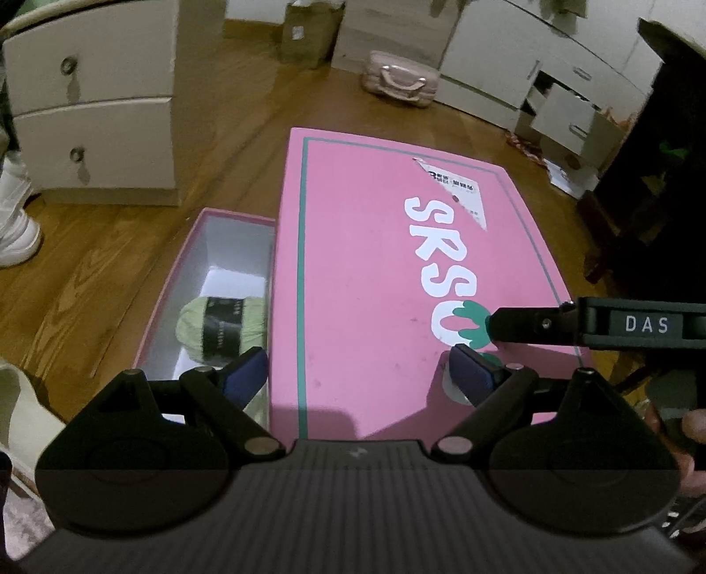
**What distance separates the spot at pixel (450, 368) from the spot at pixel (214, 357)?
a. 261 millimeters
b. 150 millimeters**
a

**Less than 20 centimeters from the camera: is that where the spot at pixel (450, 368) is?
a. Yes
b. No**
a

